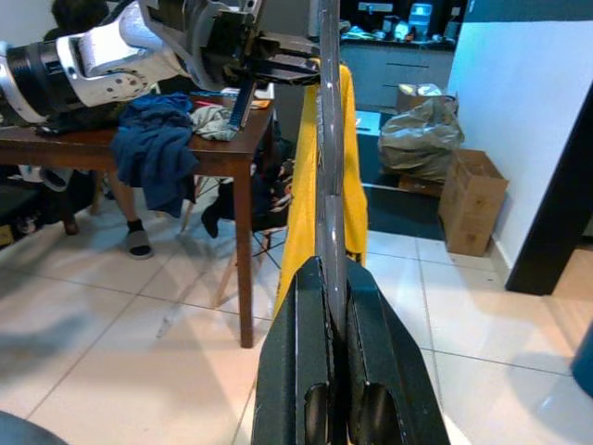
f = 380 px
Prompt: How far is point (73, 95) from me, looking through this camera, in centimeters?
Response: 32.5 centimeters

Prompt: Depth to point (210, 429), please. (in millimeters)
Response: 977 millimeters

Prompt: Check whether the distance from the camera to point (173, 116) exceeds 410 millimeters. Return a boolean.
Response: True

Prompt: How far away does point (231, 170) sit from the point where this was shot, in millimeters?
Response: 939 millimeters

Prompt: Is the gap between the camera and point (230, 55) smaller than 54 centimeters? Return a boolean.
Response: True

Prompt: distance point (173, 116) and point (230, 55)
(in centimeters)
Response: 78.1 centimeters

